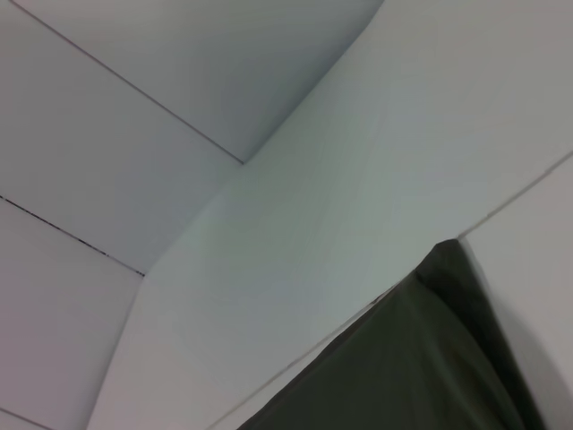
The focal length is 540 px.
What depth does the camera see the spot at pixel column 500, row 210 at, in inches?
It's 15.0 in away.

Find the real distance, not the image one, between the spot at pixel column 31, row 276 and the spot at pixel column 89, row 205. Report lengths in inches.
Roughly 6.7 in in a straight line.

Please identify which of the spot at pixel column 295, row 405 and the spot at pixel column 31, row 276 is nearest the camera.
The spot at pixel column 295, row 405, it seems.

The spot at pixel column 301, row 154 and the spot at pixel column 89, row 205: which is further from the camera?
The spot at pixel column 89, row 205, by depth.

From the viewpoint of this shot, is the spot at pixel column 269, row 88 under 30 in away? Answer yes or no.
No

